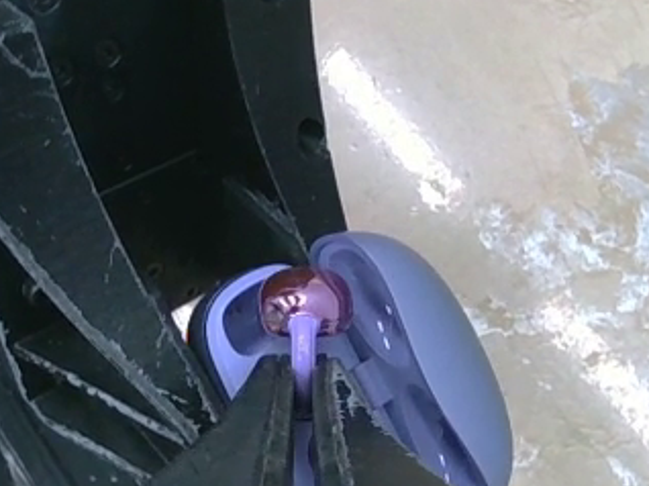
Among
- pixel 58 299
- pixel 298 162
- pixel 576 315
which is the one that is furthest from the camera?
pixel 576 315

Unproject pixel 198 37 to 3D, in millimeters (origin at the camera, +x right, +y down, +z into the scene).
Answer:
(-25, -41, 162)

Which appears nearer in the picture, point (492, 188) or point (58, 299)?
point (58, 299)

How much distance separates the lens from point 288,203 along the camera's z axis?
6.45 inches

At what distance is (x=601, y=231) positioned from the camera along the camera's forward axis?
411 millimetres

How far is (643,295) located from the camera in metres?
0.40

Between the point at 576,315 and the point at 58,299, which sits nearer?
the point at 58,299

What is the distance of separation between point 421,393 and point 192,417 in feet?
0.14

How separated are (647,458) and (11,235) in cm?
34.1

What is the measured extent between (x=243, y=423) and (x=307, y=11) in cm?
9.0

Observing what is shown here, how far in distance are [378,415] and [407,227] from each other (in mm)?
276

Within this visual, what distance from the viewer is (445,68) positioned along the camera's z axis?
44.5 cm

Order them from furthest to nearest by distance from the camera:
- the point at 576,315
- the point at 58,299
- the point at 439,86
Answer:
1. the point at 439,86
2. the point at 576,315
3. the point at 58,299

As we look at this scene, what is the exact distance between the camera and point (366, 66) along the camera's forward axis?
0.45 metres

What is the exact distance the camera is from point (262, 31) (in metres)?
0.16

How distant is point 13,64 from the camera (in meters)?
0.13

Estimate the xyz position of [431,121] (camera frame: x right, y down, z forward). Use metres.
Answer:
(0.058, -0.066, 0.440)

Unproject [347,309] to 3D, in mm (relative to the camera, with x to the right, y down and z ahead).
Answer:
(4, 13, 151)

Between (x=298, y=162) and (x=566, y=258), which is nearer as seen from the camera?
(x=298, y=162)

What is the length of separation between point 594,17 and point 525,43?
0.04 meters

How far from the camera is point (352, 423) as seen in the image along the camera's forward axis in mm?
106

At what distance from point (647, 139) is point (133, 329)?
0.34 m

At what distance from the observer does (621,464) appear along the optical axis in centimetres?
38.6
